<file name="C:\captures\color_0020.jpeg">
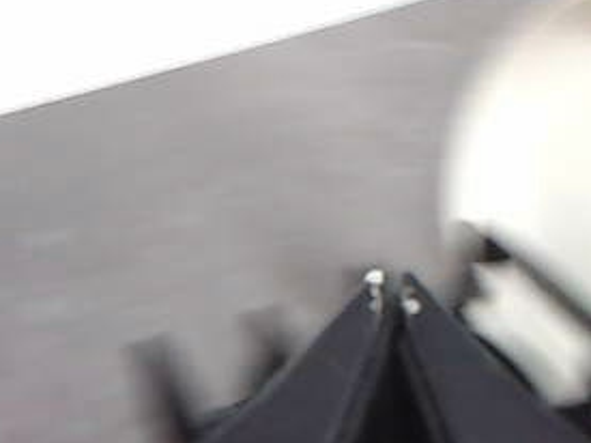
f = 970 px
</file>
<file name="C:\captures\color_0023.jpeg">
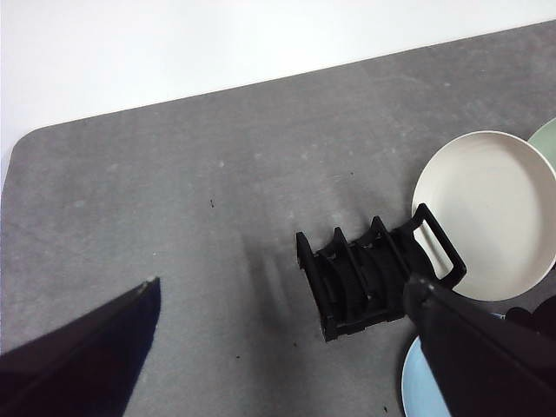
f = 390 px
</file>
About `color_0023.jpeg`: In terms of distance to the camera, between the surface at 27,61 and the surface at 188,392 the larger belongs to the surface at 27,61.
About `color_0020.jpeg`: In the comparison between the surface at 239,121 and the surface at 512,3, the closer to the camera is the surface at 239,121.
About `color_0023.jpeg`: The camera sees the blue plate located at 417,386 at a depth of 45.9 centimeters.
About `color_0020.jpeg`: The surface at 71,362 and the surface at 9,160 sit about 23.3 centimeters from each other.
